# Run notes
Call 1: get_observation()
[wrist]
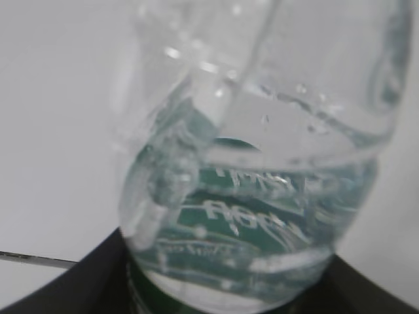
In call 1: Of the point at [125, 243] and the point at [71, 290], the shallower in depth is the point at [71, 290].
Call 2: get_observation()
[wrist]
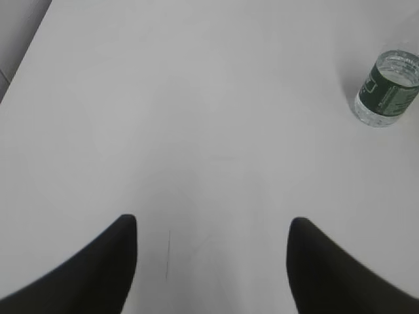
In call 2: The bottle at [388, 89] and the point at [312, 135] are 10.0cm apart.
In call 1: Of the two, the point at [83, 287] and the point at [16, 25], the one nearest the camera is the point at [83, 287].
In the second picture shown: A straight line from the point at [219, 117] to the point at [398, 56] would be 21.7cm long.
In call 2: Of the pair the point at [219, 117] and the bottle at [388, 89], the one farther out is the point at [219, 117].
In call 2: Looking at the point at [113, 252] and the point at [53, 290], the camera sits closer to the point at [53, 290].
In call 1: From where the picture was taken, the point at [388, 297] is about 7.3cm away.
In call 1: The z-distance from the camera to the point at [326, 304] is 7.0cm.
